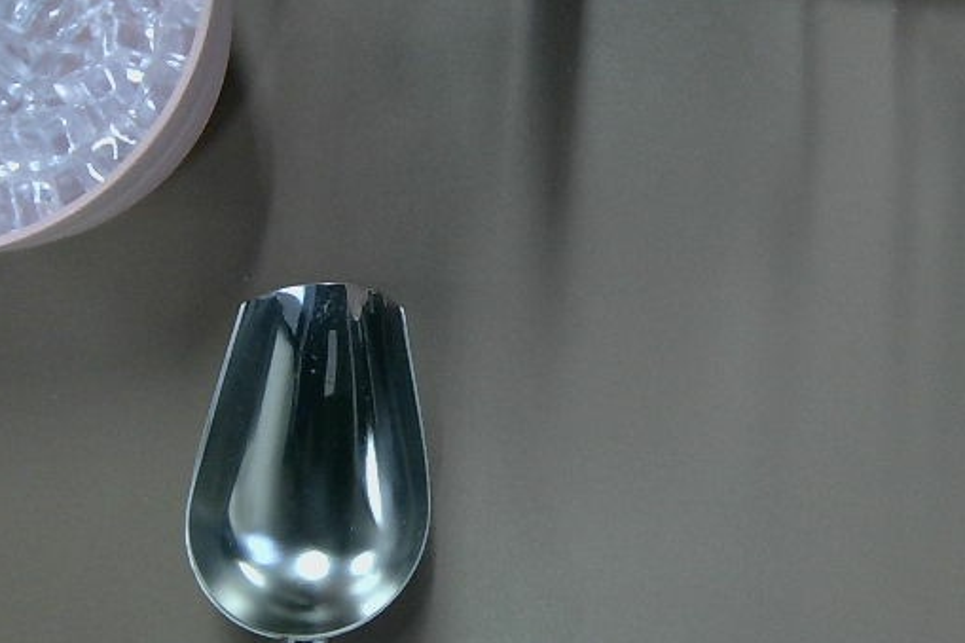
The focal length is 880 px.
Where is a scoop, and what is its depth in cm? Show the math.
Position in the image: (309, 492)
Edges: (187, 516), (418, 562)
Size in the image = √((418 − 187)² + (562 − 516)²) = 236 px
Physical size ≈ 9.4 cm
Depth = focal length × physical size / size in the image = 880 × 9.4 / 236 = 35.1 cm
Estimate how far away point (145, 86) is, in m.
0.338
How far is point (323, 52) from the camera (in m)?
0.396
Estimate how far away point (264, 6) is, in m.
0.397
